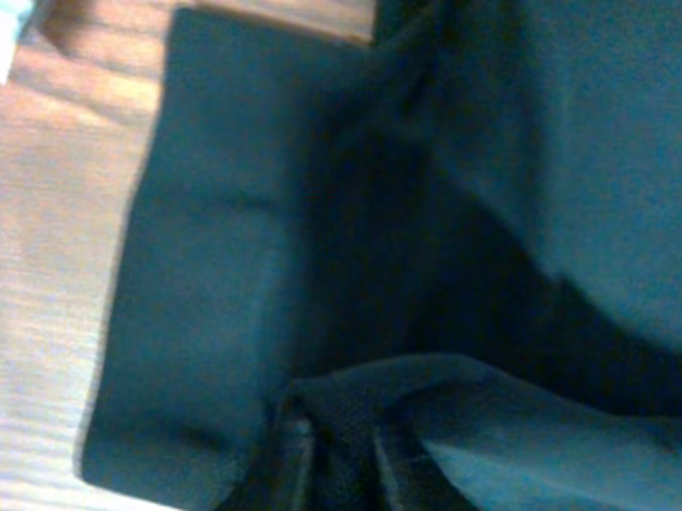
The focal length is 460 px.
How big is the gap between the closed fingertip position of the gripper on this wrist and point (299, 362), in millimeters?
91

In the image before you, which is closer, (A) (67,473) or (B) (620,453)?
(B) (620,453)

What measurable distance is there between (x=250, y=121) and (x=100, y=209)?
0.072m

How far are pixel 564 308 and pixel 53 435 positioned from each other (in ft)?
0.725

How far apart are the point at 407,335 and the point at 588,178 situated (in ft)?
0.317

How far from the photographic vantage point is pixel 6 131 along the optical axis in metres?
0.187

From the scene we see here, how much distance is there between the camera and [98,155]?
18.8 centimetres

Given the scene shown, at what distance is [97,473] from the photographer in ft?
0.618

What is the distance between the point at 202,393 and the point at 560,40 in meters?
0.202

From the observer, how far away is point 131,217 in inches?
7.46

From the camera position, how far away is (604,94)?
183 mm

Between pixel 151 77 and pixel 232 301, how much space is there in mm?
97

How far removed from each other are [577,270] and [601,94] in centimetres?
7.1

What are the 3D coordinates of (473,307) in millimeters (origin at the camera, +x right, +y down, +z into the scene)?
(54, 21, 186)

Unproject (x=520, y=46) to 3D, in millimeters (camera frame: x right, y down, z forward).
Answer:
(71, -83, 182)

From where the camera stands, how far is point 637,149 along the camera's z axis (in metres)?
0.184

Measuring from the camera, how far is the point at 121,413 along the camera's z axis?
0.189 meters

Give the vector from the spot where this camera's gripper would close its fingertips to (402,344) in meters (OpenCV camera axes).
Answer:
(0.025, 0.002, 0.089)

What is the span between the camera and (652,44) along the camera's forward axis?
0.181m

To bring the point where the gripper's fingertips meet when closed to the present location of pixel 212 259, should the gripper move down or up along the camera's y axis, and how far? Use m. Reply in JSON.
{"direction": "up", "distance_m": 0.032}

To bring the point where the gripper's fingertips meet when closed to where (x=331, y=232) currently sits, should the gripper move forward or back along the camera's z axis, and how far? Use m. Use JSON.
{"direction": "forward", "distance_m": 0.093}

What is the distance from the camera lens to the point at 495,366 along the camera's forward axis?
185 mm

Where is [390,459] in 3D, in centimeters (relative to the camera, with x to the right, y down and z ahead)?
(0.7, 2.9, 6.6)
